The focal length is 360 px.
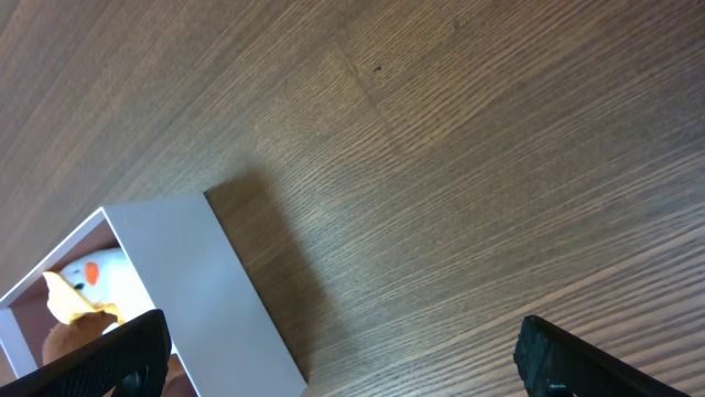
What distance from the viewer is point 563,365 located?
0.247 feet

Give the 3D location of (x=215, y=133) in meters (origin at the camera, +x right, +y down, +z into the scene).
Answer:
(-0.114, -0.054, 0.305)

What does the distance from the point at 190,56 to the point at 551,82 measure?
27.9 centimetres

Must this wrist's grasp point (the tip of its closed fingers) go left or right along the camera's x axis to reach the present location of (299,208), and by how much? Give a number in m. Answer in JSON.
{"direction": "left", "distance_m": 0.040}

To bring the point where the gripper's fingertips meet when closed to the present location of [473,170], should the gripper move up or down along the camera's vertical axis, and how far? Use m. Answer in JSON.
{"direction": "up", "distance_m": 0.052}

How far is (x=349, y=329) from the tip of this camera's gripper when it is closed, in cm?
19.6

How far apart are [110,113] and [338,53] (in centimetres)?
24.5

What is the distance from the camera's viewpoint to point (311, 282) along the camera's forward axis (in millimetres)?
287

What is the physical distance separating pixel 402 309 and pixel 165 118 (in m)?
0.264

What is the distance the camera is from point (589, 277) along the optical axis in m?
0.216

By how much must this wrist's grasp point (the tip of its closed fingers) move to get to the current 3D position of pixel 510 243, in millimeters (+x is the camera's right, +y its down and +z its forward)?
(104, -5, 135)

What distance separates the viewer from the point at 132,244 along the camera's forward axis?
0.234 m

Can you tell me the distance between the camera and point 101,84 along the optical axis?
348 mm

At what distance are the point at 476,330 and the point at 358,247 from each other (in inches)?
3.91

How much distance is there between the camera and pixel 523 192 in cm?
22.4

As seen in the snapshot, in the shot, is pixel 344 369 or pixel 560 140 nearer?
pixel 560 140

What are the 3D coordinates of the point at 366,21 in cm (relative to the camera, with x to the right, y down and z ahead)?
(1.2, -12.2, 24.7)

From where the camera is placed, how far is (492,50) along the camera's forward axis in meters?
0.221

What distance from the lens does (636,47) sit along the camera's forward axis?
0.640 feet

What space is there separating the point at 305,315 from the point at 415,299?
0.308 feet

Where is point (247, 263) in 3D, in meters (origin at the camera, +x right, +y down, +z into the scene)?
(-0.088, 0.057, 0.307)

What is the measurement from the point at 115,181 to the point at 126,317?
14.6 centimetres

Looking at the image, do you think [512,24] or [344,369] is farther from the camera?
[344,369]

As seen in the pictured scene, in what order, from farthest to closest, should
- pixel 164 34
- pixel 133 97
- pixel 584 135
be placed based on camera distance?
pixel 133 97 → pixel 164 34 → pixel 584 135

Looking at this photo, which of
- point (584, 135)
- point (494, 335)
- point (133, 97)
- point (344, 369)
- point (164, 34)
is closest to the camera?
point (584, 135)

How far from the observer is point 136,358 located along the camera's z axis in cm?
7.9
